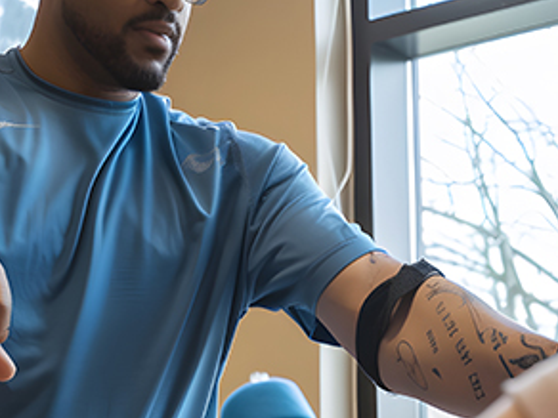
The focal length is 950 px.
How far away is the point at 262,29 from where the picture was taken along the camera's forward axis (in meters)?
2.59

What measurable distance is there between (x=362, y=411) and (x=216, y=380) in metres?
1.13

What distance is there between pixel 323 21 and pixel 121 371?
148 cm

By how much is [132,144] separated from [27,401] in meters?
0.39

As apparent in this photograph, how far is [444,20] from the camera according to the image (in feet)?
7.59

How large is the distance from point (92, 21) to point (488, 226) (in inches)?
48.5

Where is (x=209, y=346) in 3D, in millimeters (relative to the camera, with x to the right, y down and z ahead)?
(-91, 182, 1279)

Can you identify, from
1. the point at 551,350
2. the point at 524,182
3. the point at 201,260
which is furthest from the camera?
the point at 524,182

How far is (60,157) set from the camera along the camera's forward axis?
1303 millimetres

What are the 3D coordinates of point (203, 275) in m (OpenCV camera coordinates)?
(-0.10, 0.09, 1.28)

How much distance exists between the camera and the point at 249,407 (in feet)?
2.07

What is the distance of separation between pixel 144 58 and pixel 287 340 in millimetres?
1162

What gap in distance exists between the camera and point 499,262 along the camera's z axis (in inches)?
89.4

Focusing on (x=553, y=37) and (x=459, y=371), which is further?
(x=553, y=37)

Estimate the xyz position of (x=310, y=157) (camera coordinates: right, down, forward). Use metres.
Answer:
(0.08, -0.13, 2.41)

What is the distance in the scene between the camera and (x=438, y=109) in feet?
8.16

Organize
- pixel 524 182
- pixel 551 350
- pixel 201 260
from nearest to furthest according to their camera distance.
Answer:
pixel 551 350 → pixel 201 260 → pixel 524 182

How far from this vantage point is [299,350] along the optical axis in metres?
2.36

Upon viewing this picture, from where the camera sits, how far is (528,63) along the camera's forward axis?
7.53 ft

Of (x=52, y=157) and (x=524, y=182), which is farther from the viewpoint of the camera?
(x=524, y=182)

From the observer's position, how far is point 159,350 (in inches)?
48.4

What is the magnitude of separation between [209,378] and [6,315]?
0.46 m

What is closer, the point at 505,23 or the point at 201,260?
the point at 201,260
